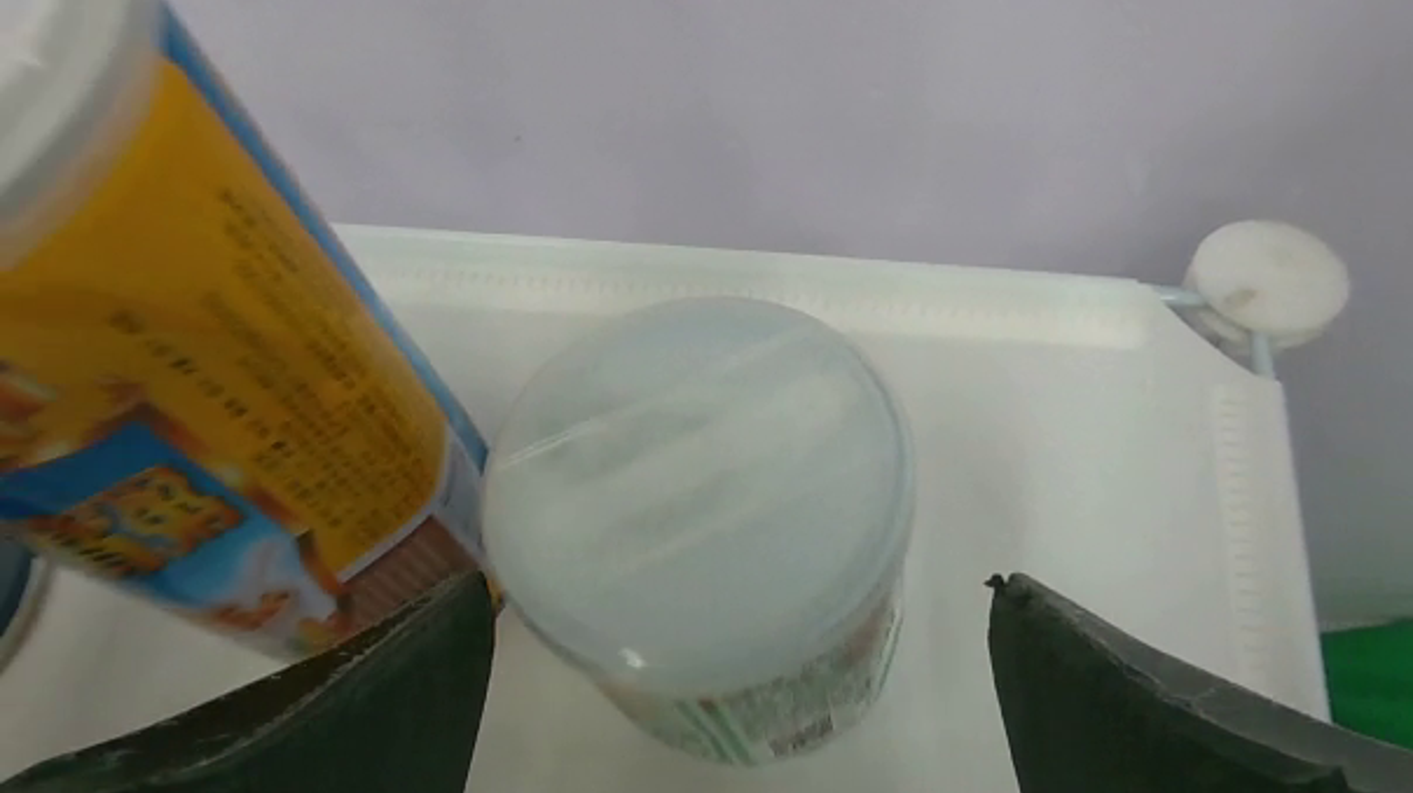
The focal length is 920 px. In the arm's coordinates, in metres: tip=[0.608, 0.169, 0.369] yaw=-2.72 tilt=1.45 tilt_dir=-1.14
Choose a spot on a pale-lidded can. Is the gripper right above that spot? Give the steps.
Pale-lidded can: pixel (702, 520)
Spot straight below the gripper: (737, 601)
Error right in the image ≈ -0.003 m
Error up in the image ≈ 0.005 m
Image right, in the arm's axes = (cos(yaw), sin(yaw)) = (cos(-2.72), sin(-2.72)) = (-0.912, -0.409)
Image up, in the arm's axes = (-sin(yaw), cos(yaw)) = (0.409, -0.912)
Move = error right × image right + error up × image up = -0.003 × (-0.912, -0.409) + 0.005 × (0.409, -0.912) = (0.005, -0.003) m
Target = tip + move = (0.608, 0.169) + (0.005, -0.003) = (0.613, 0.166) m
Length of the move = √(0.005² + (-0.003)²) = 0.006 m
Lined up (within 0.02 m)? 0.006 < 0.02, so yes
